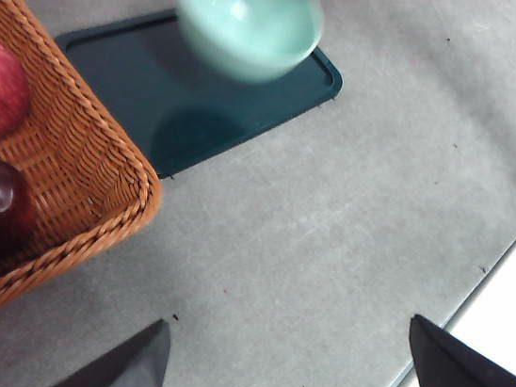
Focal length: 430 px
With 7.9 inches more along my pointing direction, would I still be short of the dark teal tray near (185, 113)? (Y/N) Y.
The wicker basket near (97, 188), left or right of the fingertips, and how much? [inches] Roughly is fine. It's 6 inches to the left.
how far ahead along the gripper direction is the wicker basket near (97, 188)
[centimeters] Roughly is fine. 21 centimeters from the fingertips.
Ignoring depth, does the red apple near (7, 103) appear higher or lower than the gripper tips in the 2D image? The red apple near (7, 103) is higher in the 2D image.
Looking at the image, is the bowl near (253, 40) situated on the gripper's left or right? Should be left.
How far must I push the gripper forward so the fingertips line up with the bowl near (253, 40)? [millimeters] The bowl near (253, 40): 355 millimeters.
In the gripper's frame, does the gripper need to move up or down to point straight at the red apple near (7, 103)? It's up.
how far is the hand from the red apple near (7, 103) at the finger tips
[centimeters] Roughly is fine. roughly 28 centimeters
